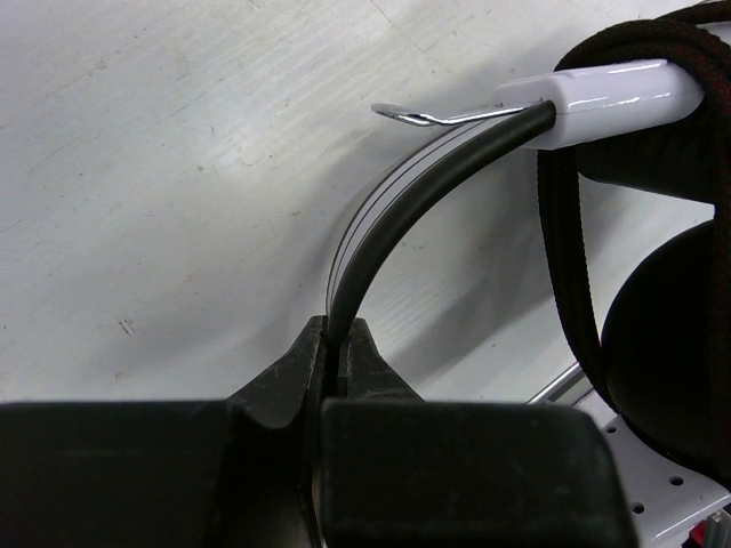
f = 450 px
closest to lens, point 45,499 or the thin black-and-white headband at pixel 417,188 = point 45,499
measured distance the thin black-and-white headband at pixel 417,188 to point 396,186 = 0.6 inches
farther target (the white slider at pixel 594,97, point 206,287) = point 206,287
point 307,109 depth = 5.5 inches
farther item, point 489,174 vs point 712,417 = point 489,174
